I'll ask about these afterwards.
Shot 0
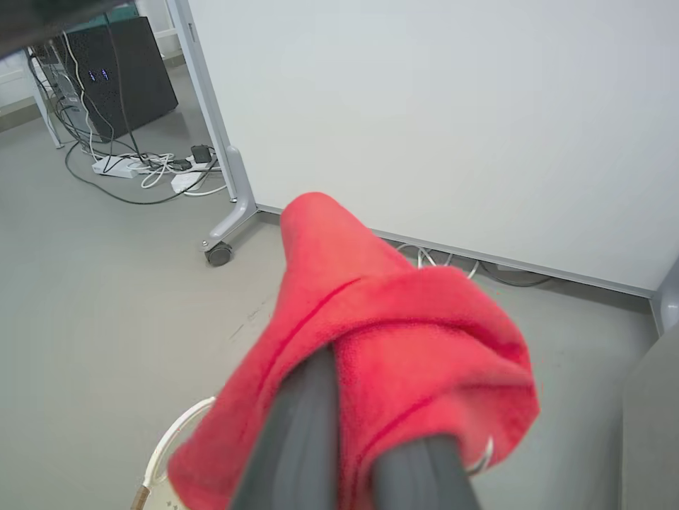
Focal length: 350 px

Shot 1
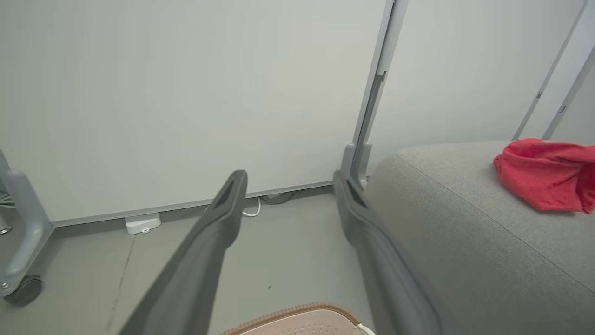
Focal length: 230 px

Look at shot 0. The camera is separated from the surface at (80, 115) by 149.3 cm.
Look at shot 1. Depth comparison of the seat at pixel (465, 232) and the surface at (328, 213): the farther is the surface at (328, 213).
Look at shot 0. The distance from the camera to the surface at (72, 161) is 149.5 cm.
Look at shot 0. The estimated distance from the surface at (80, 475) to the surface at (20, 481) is 10.3 cm.
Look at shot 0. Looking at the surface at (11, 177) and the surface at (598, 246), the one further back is the surface at (11, 177).
